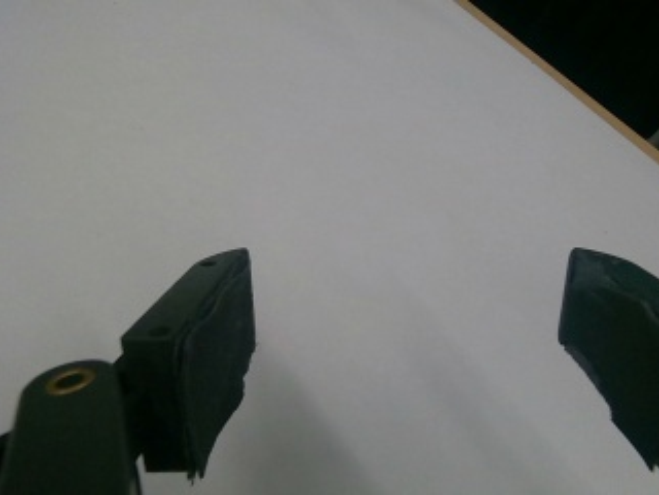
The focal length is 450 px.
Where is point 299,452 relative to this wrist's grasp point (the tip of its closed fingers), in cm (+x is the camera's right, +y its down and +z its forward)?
(-2.7, 4.9, 1.6)

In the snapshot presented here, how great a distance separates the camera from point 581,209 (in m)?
0.261

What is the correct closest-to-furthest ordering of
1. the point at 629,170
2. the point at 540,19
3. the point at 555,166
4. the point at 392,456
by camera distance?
the point at 392,456 < the point at 555,166 < the point at 629,170 < the point at 540,19

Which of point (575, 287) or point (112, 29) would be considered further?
point (112, 29)

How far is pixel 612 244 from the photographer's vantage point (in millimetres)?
246

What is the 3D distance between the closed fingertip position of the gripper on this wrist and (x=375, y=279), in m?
0.065

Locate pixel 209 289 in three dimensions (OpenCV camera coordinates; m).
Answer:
(-0.021, 0.007, 0.080)

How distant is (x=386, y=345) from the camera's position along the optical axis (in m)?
0.158

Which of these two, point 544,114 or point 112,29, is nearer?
point 112,29

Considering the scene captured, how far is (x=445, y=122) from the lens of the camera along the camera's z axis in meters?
0.275

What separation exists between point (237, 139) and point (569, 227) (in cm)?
18.5

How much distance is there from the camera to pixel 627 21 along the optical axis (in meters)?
1.514

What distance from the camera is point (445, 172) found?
23.9cm

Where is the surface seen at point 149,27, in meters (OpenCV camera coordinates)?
(-0.093, -0.114, 0.239)

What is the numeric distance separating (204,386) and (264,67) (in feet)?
0.702

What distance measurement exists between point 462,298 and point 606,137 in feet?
0.848

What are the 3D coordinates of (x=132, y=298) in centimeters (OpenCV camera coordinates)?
(-6.0, 1.5, 14.2)

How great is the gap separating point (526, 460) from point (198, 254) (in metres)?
0.132

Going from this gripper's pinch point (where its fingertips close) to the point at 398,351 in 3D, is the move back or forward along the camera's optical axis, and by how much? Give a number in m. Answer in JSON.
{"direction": "forward", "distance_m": 0.047}

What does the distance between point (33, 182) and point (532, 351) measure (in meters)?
0.194

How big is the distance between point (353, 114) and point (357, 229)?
87mm

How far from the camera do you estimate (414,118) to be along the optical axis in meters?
0.265

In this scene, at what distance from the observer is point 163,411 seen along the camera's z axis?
6.8 cm

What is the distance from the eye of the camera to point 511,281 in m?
0.200

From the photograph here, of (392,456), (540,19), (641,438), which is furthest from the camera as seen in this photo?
(540,19)

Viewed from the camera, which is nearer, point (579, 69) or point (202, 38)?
point (202, 38)

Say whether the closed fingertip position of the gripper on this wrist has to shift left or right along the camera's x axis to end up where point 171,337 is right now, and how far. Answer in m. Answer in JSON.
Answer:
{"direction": "left", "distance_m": 0.041}
